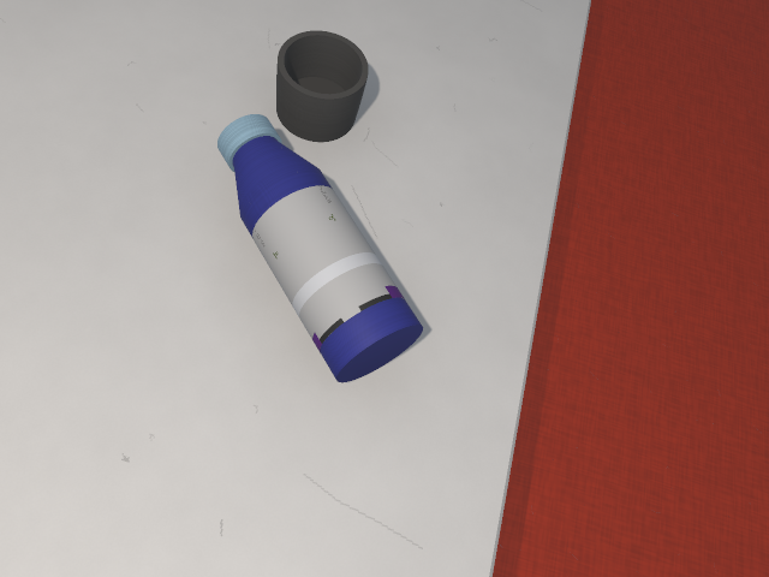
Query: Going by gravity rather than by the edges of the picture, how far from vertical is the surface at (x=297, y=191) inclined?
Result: 87 degrees
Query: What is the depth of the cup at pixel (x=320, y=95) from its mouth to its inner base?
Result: 3.1 cm
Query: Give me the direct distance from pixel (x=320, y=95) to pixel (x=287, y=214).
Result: 8.2 cm
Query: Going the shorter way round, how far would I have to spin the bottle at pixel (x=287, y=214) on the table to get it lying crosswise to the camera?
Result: 58 degrees
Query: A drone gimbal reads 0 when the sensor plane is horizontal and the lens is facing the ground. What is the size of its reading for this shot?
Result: 30 degrees
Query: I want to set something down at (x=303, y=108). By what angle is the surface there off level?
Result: 88 degrees
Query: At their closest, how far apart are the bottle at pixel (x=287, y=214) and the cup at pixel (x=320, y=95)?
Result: 1.9 cm
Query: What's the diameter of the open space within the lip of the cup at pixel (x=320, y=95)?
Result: 4.2 cm
